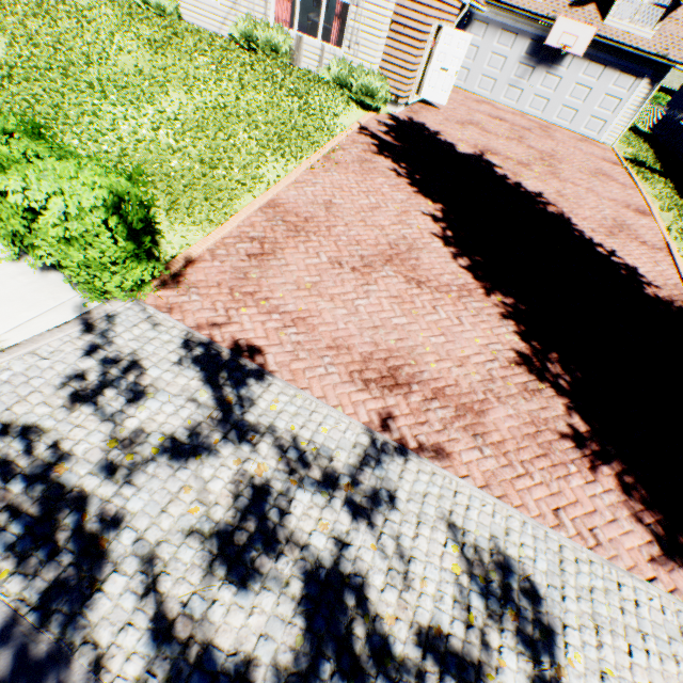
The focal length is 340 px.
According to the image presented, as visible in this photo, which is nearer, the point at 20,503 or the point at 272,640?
the point at 272,640

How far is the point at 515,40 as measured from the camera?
1661 centimetres

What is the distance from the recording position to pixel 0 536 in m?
3.05

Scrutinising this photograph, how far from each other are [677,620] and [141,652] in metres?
5.71

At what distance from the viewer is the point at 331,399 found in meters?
4.91

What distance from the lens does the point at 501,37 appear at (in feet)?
55.1

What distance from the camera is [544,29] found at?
1598 centimetres

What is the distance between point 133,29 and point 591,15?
19126mm

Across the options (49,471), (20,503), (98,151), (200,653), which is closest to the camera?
(200,653)

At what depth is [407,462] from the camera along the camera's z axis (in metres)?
4.52

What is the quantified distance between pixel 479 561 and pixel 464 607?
523 millimetres

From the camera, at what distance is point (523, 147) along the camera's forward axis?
43.5ft

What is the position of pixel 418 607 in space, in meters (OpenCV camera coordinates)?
(0.77, 2.66, 3.41)

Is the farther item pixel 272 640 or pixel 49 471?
pixel 49 471

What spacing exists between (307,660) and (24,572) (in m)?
2.56

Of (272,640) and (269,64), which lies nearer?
(272,640)

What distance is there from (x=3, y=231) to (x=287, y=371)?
427 centimetres

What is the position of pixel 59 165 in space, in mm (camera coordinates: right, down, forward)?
(-3188, -1983, 3857)

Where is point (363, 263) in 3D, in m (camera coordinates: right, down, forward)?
(0.44, -1.57, 6.86)

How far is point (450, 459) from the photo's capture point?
4.70m

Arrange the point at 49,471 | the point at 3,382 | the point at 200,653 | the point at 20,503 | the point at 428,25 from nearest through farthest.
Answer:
the point at 200,653 → the point at 20,503 → the point at 49,471 → the point at 3,382 → the point at 428,25

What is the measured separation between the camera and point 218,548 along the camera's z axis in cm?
335

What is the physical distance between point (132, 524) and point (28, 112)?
9.67 metres
